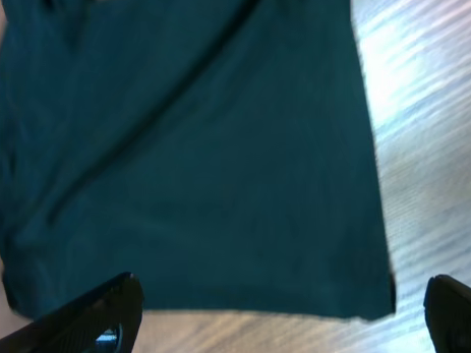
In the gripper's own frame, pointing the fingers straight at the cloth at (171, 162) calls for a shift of 0.12m to the left and 0.07m down.
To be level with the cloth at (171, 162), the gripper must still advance 0.25m.
